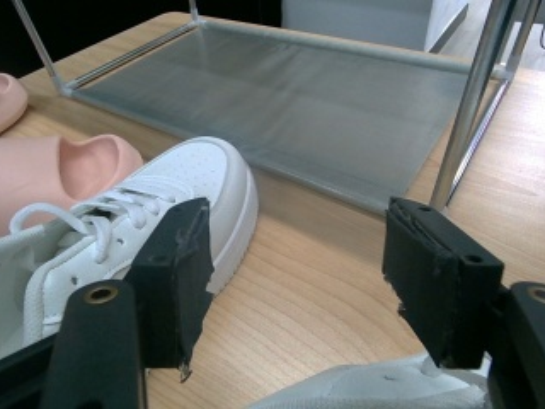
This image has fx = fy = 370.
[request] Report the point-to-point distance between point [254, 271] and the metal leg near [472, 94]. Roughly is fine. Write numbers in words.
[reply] seventeen centimetres
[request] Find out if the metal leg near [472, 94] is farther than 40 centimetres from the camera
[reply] no
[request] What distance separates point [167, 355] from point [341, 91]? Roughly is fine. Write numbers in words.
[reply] thirty-nine centimetres
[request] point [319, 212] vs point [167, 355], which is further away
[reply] point [319, 212]
